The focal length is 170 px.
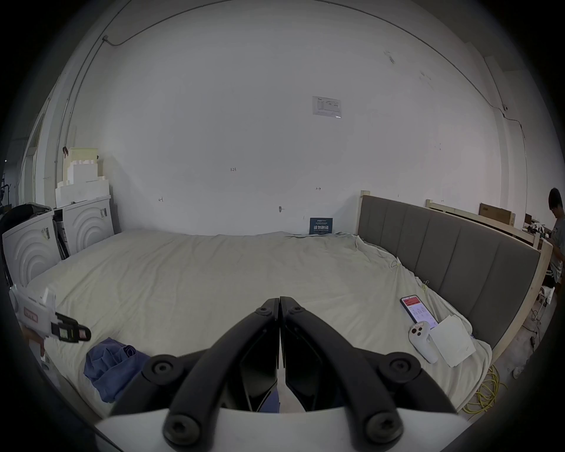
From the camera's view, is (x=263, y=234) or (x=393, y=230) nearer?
(x=393, y=230)

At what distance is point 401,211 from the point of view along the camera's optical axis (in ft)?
2.180

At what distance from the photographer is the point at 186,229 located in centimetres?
118.5

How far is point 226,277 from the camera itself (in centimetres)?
61.0

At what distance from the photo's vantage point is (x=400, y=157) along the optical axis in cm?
111.3

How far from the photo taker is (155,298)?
16.80 inches

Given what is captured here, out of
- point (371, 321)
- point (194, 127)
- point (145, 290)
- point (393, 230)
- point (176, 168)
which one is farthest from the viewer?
point (176, 168)

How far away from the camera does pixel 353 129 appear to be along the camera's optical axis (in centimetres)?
105.1

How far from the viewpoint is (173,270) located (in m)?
0.608

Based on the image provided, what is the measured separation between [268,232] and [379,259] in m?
0.774

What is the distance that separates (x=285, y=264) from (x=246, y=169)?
0.727m

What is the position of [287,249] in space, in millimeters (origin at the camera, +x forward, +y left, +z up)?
(905, -26, -123)

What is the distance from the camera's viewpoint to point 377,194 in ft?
3.901

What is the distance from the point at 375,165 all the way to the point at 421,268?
920mm

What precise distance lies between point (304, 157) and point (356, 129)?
1.597ft

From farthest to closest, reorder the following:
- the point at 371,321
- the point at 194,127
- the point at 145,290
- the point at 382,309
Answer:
the point at 194,127 → the point at 145,290 → the point at 382,309 → the point at 371,321

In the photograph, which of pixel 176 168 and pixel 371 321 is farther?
pixel 176 168

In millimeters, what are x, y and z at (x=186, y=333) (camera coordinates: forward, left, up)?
(335, 253, -282)

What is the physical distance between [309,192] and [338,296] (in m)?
0.814

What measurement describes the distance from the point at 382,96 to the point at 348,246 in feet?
4.289

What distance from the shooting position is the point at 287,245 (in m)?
0.948

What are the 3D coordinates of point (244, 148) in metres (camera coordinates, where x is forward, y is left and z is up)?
(1.063, 0.266, 0.545)

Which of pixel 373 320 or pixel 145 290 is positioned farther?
pixel 145 290
